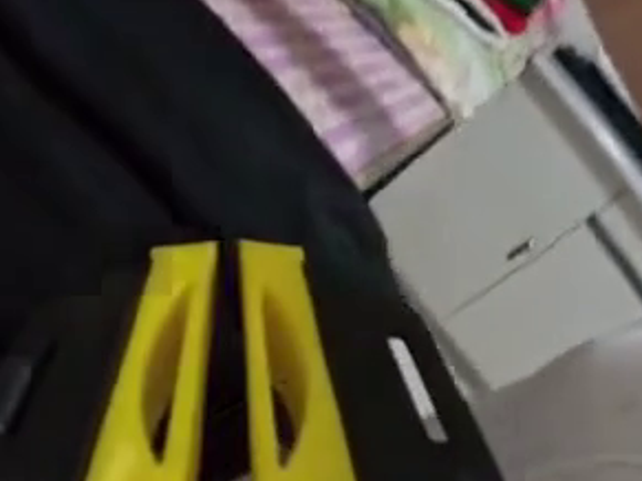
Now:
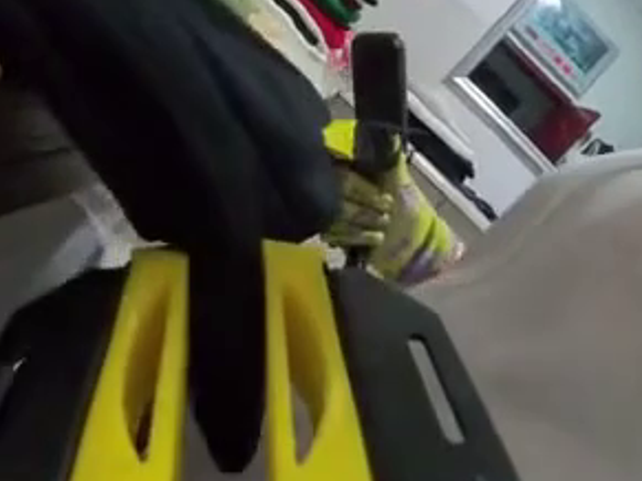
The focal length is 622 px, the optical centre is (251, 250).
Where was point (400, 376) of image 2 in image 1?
on the gripper
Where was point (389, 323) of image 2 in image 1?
on the gripper
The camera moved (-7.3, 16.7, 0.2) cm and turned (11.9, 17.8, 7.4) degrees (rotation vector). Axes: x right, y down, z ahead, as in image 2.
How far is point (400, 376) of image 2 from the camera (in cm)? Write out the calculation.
Match in image 1: it moves with the camera, so can't triangulate
Depth ≈ 9.2 cm
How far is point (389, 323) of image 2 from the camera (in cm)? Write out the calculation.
Match in image 1: it moves with the camera, so can't triangulate
Depth ≈ 10.1 cm
